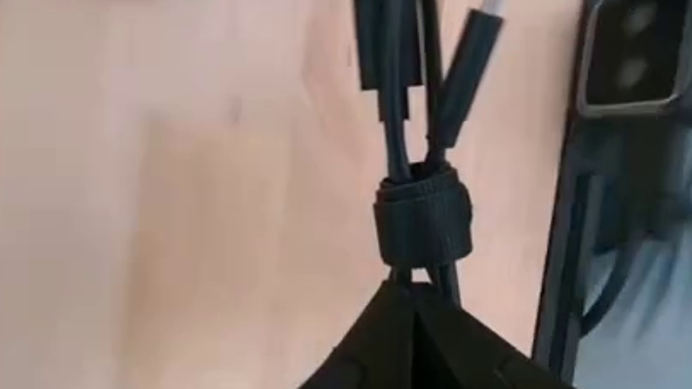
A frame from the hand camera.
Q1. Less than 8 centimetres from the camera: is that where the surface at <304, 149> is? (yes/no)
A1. No

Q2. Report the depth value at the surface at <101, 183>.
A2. ~16.9 centimetres

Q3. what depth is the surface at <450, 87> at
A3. ~10.7 centimetres

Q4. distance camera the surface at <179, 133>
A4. ~17.5 centimetres

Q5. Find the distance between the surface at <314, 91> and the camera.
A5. ~18.6 centimetres

